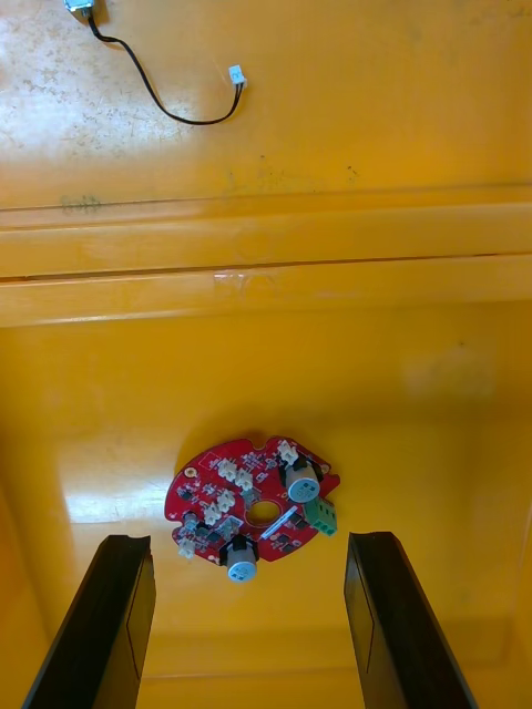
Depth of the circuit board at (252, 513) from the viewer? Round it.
Roughly 24 centimeters.
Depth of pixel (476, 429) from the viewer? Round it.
Roughly 23 centimeters.
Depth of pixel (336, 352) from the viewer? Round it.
Roughly 21 centimeters.
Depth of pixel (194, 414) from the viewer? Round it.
Roughly 23 centimeters.
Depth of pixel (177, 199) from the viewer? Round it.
Roughly 19 centimeters.
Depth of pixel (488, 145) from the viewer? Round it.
Roughly 18 centimeters.
